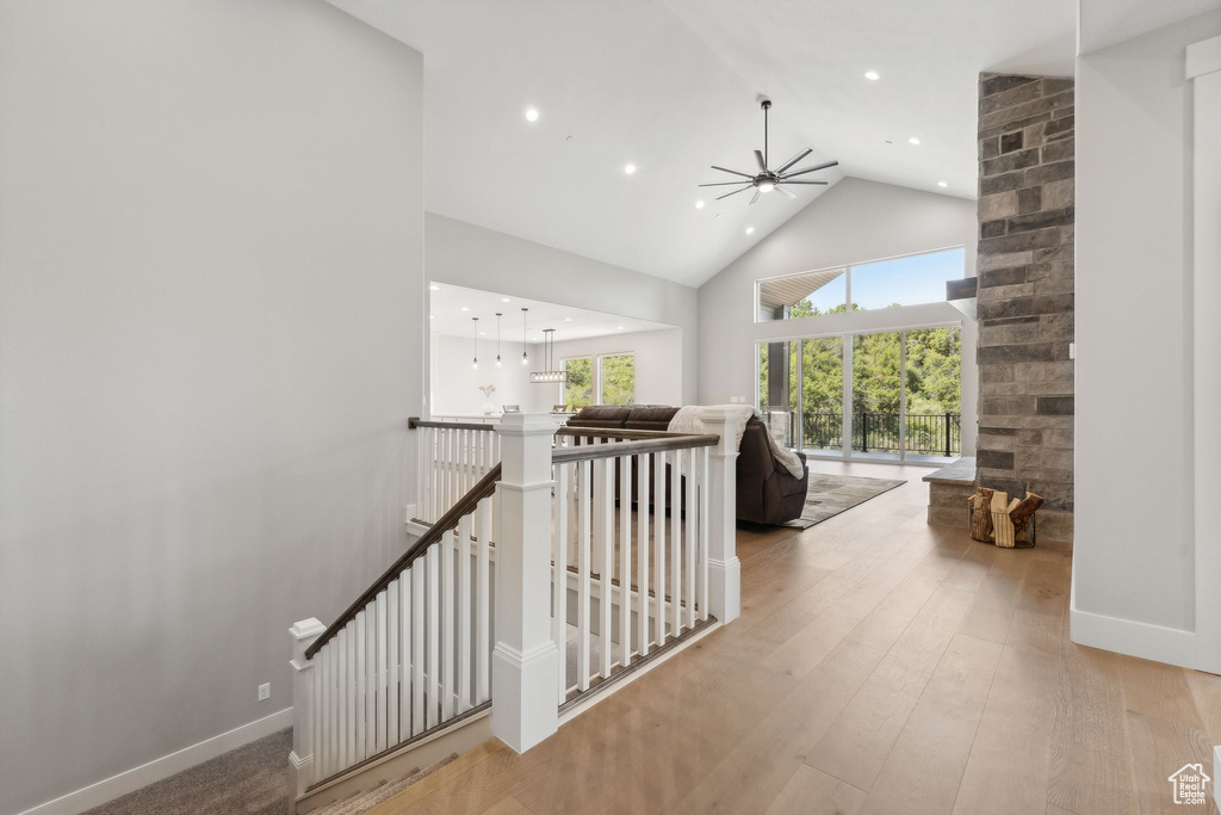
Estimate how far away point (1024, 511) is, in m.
3.57
